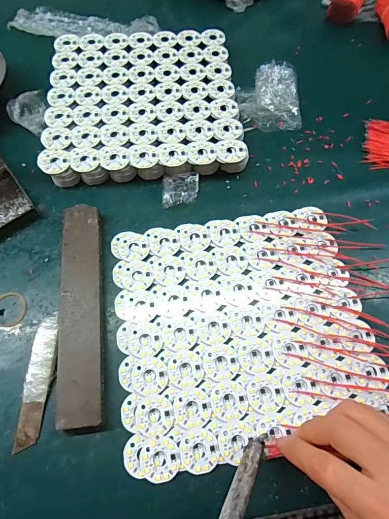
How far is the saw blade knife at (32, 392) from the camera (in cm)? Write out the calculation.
Opposite edges: (54, 314), (23, 450)
Real size parallel to the image plane ≈ 11.6 cm
Apparent size = √((54 - 23)² + (450 - 314)²) = 139 px
Focal length ≈ 340 px
Distance from the camera = focal length × real size / apparent size = 340 × 11.6 / 139 = 28.4 cm
